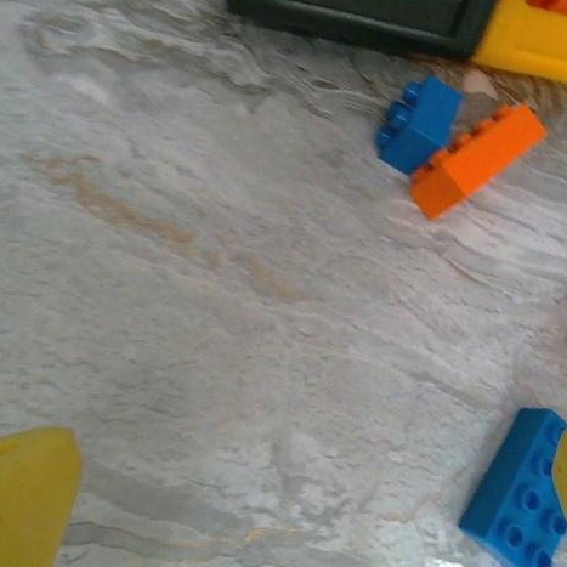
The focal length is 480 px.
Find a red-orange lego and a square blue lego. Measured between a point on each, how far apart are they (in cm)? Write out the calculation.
Red-orange lego: pixel (458, 169), depth ~ 20.8 cm
Square blue lego: pixel (415, 130), depth ~ 20.7 cm
Difference across the image ~ 2.5 cm
Depth difference = 20.8 - 20.7 = 0.1 cm
Distance = sqrt(difference across the image**2 + depth difference**2) = sqrt(2.5**2 + 0.1**2) = 2.5 cm
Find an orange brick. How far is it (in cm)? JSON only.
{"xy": [563, 3], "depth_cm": 24.1}
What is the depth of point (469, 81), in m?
0.26
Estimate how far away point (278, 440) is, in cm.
19.0
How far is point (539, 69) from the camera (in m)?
0.24
